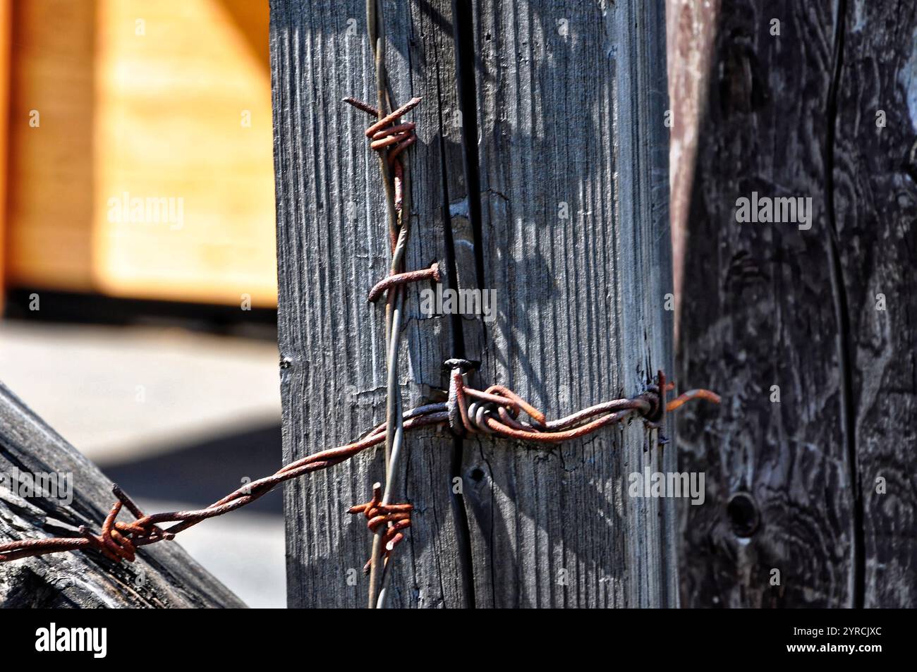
Question: From this vantage point, how far off is the wire knot at <384, 518>? Round it.
Answer: 54 centimetres

